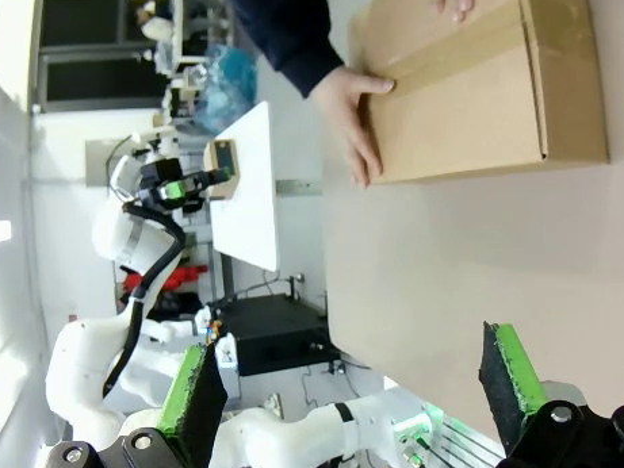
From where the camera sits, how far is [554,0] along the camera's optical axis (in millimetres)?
394

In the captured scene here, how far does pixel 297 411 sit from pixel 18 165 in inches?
151.10

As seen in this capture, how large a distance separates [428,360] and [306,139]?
2681 millimetres

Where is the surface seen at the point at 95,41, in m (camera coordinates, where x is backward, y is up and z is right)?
(-5.378, 2.366, -2.685)

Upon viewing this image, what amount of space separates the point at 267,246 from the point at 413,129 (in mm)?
1198

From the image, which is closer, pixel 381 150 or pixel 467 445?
pixel 381 150

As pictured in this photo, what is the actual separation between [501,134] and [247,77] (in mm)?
4035

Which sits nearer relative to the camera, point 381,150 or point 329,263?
point 381,150

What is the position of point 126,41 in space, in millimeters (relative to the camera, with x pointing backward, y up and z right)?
(-5515, 2379, -2312)

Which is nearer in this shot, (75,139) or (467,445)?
(467,445)

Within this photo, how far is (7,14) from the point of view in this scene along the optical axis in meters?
4.789

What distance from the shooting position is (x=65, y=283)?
519.5 centimetres

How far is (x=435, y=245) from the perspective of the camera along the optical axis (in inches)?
28.12

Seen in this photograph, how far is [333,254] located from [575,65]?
0.720 meters

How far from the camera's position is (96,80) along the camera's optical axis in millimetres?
5448

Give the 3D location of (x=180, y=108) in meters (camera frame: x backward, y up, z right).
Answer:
(-4.857, 1.284, -1.356)

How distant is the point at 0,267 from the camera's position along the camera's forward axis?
3.764 m

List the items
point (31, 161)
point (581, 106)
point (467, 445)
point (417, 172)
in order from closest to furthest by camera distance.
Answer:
point (581, 106) < point (417, 172) < point (467, 445) < point (31, 161)

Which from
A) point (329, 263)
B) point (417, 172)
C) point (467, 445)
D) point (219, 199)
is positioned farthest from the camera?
point (219, 199)

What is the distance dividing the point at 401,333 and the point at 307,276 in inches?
105.61

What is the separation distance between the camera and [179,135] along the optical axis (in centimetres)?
516.4

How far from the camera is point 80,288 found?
206.75 inches

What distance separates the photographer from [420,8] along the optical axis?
51.8 centimetres
